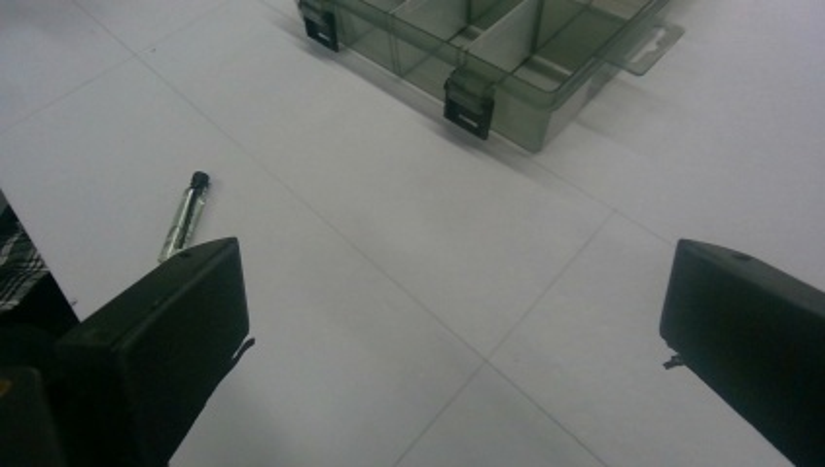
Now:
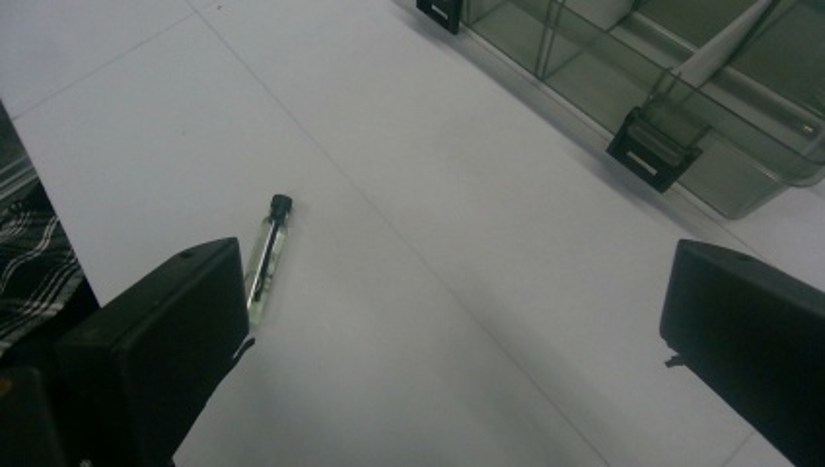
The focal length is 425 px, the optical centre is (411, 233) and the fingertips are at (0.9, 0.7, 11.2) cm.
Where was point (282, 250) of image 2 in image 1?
[201, 213]
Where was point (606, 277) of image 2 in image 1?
[447, 203]
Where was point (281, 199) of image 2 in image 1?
[199, 175]
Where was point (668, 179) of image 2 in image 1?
[484, 128]
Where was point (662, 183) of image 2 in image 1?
[482, 132]
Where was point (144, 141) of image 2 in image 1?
[92, 150]
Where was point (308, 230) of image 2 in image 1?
[223, 198]
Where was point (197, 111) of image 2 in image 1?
[135, 125]
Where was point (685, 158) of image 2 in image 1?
[484, 106]
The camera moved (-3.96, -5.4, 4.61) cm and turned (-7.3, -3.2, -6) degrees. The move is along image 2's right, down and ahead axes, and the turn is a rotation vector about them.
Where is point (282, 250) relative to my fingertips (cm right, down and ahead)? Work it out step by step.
Match in image 1: (201, 213)
Lens distortion: small
Corrected for the turn = (201, 213) rotated by (7.3, 3.2, 6) degrees = (232, 139)
Parallax in y = 139 − 250 = -111 px
Pixels from centre = 139 − 233 = -94 px
Depth = (focal length × move down − pixels from centre × move ahead) / parallax = (425 × (-5.4) − (-94) × 4.61) / (-111) = (-2295 − (-433.34)) / (-111) = -1861.66 / (-111) = 16.8 cm
Right of the camera = (x − centre x) × depth / focal length = (282 − 411) × 16.8 / 425 = -5.1 cm
Down from the camera = (y − centre y) × depth / focal length = (250 − 233) × 16.8 / 425 = 0.7 cm
Offset = (right, down, depth) − fingertips = (-5.1, 0.7, 16.8) − (0.9, 0.7, 11.2) = (-6.0, 0.0, 5.6) cm
Is that point where the fingertips would close? no
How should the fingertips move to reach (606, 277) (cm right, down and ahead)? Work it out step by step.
Match in image 1: (447, 203)
Lens distortion: small
Corrected for the turn = (447, 203) rotated by (7.3, 3.2, 6) degrees = (478, 153)
Parallax in x = 478 − 606 = -128 px
Pixels from centre = 478 − 411 = 67 px
Depth = (focal length × move right − pixels from centre × move ahead) / parallax = (425 × (-3.96) − 67 × 4.61) / (-128) = (-1683 − 308.87) / (-128) = -1991.87 / (-128) = 15.6 cm
Right of the camera = (x − centre x) × depth / focal length = (606 − 411) × 15.6 / 425 = 7.2 cm
Down from the camera = (y − centre y) × depth / focal length = (277 − 233) × 15.6 / 425 = 1.6 cm
Offset = (right, down, depth) − fingertips = (7.2, 1.6, 15.6) − (0.9, 0.7, 11.2) = (6.3, 0.9, 4.4) cm
Is that point where the fingertips would close? no
